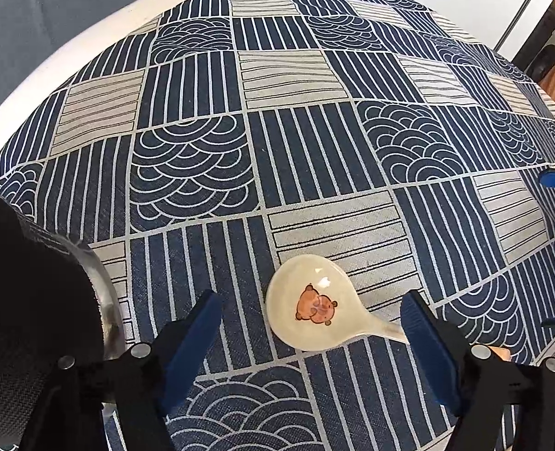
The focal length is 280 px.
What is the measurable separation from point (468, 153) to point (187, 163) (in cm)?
20.2

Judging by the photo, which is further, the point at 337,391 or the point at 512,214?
the point at 512,214

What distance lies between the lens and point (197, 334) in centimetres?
8.9

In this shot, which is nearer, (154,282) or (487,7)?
(154,282)

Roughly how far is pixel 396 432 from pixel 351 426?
0.025 m

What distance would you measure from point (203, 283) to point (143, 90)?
0.152 m

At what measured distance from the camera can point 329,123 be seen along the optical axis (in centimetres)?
17.7

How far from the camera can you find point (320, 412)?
0.110 metres

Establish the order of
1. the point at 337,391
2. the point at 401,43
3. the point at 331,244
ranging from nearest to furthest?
the point at 337,391 < the point at 331,244 < the point at 401,43

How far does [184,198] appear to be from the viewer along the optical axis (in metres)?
0.147

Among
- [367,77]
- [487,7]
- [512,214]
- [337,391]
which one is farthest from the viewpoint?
[487,7]

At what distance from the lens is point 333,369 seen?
0.118m

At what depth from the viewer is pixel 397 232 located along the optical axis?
149 millimetres

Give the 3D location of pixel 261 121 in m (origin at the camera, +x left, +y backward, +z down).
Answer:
(0.011, -0.173, -0.066)

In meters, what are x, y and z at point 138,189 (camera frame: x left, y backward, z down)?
(0.079, -0.146, -0.020)

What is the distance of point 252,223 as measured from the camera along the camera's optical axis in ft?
0.476

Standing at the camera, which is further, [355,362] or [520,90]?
[520,90]

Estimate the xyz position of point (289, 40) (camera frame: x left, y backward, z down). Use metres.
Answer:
(-0.006, -0.217, -0.167)

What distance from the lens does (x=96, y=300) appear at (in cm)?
11.1

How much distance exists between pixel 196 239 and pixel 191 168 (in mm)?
43

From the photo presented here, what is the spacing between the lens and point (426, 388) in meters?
0.115

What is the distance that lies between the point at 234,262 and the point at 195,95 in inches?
4.81

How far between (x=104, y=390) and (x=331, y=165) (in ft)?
0.513
